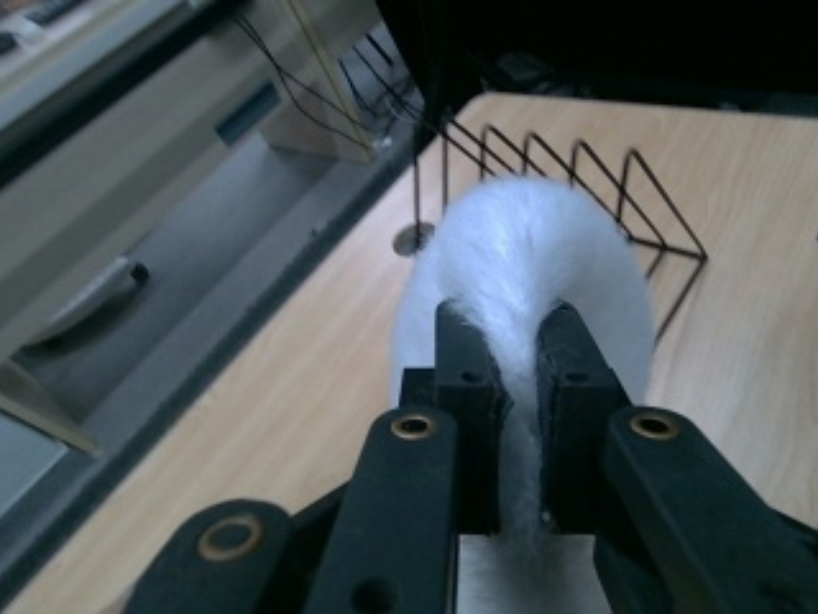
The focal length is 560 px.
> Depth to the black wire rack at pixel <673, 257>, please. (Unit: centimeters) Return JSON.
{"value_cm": 45.3}
